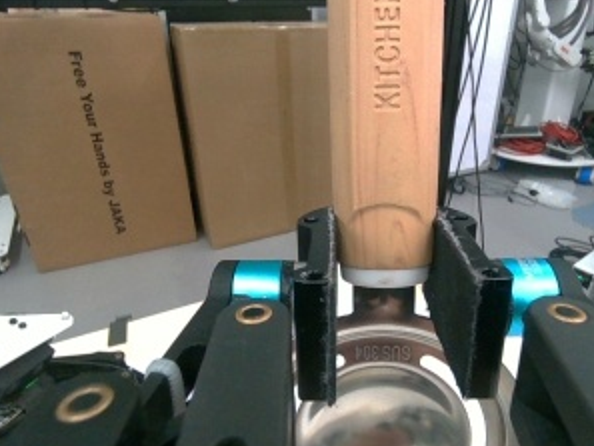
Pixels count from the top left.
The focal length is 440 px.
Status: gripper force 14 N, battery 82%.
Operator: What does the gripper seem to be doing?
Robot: It seems to be gripping a metal kitchen utensil by its wooden handle.
Operator: hey which is further back, the spot at pixel column 39, row 33 or the wooden handle at column 385, row 117
Robot: spot at pixel column 39, row 33
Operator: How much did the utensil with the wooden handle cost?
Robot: Can't tell from the photo.
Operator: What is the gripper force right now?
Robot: The gripper force is 14 N.
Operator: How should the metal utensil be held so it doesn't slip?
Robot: Grip it firmly by its wooden handle and keep the metal end steady.
